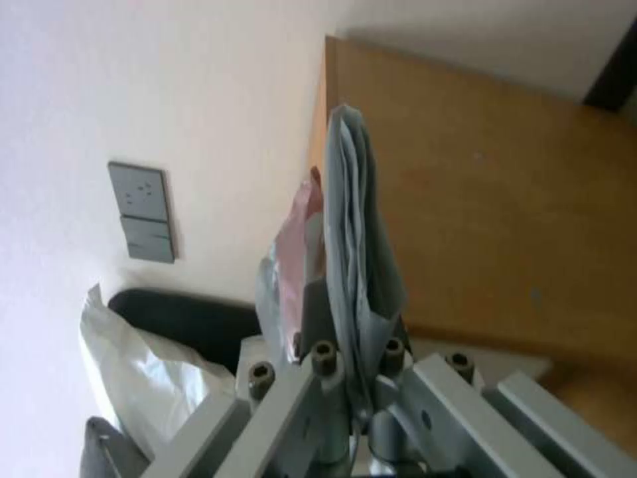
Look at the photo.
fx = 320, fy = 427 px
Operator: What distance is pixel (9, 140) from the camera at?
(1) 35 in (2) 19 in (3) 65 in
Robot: 2
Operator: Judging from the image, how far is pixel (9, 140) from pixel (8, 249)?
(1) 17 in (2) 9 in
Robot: 2
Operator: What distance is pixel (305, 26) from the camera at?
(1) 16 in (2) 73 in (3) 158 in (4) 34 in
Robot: 1
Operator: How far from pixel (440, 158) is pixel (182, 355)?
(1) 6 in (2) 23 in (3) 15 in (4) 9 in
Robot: 2
